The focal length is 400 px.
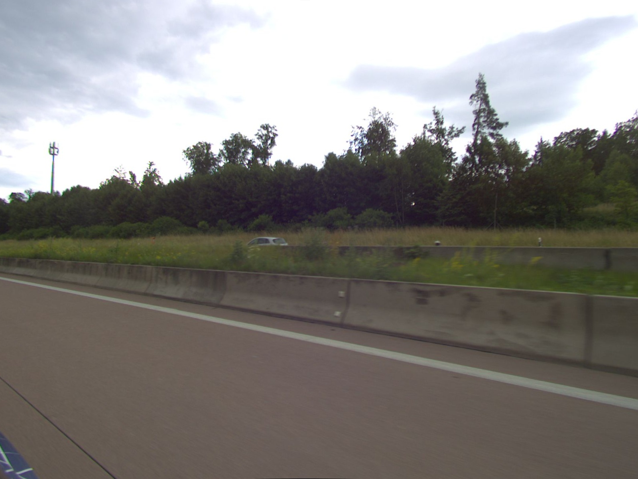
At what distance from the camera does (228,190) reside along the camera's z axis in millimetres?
63392

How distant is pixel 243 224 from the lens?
65.5 meters

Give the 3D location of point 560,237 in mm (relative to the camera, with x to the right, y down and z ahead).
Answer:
(17029, -119, 28642)

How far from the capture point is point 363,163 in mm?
53236

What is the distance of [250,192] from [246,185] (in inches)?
213

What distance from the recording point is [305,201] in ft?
186

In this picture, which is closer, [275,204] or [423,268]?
[423,268]

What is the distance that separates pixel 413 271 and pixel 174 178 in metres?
79.2

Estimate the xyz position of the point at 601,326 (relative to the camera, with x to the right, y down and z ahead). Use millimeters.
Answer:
(3272, 983, 4725)

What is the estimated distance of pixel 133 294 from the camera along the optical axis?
1151 centimetres

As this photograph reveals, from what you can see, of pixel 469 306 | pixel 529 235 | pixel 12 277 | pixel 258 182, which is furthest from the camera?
pixel 258 182

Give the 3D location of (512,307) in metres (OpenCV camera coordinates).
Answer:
(2.55, 0.87, 5.33)

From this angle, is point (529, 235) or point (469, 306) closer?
point (469, 306)

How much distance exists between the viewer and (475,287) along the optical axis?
5636 mm

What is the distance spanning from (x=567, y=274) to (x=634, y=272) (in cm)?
88

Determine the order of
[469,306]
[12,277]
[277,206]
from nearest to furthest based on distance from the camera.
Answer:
[469,306]
[12,277]
[277,206]

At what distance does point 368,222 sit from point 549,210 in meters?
16.8

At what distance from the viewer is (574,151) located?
37350 mm

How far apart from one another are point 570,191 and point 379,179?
66.8 ft

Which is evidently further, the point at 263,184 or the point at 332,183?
the point at 263,184

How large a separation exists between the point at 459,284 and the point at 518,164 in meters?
39.7

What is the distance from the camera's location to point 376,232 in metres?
38.7

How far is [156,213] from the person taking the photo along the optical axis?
7778 cm
